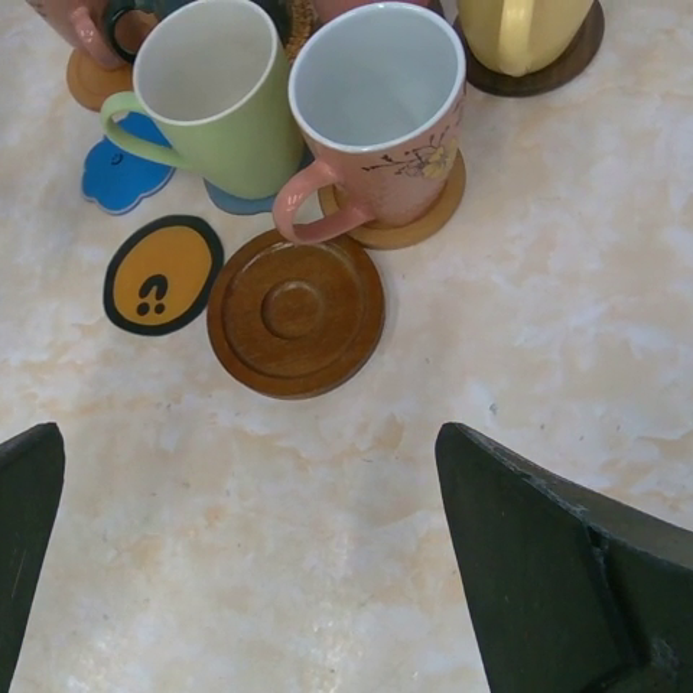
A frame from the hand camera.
Prompt: From the camera's view, would pushing the pink flowered cup @ (378, 71) on its right side make it slide toward the pale green cup @ (212, 68)?
Response: Yes

Prompt: If the gripper pulled the pink flowered cup @ (378, 71) sideways toward itself, which way would the pink flowered cup @ (378, 71) slide, left or right, from the camera's view?
Response: Left

Prompt: Measuring the gap starting at the yellow cup @ (519, 29) and ending at the gripper, which direction would the ruler point, from the camera's view, left or right?
Response: Left

